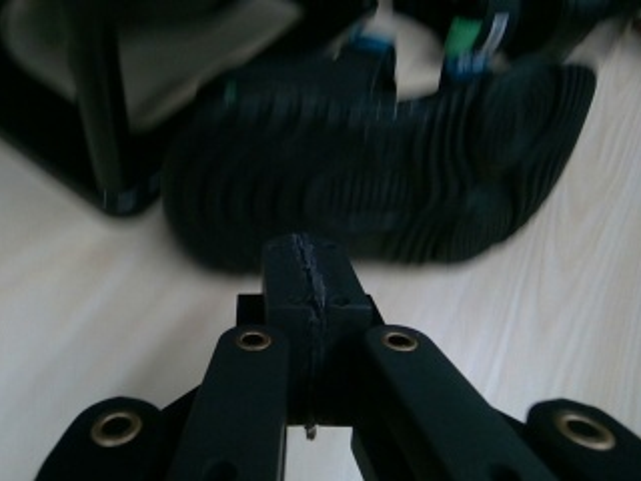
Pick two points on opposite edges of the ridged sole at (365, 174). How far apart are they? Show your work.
True size ~ 17.8 cm
Edges: (162, 196), (569, 154)
Size in pixels = sqrt((569 - 162)**2 + (196 - 154)**2) = 409 px
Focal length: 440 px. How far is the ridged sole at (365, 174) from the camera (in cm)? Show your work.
Depth = focal length * true size / size in pixels = 440 * 17.8 / 409 = 19.1 cm
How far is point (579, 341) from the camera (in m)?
0.199
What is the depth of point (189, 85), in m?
0.255
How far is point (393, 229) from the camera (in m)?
0.187
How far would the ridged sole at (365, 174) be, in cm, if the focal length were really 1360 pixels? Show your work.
Depth = focal length * true size / size in pixels = 1360 * 17.8 / 409 = 59.2 cm
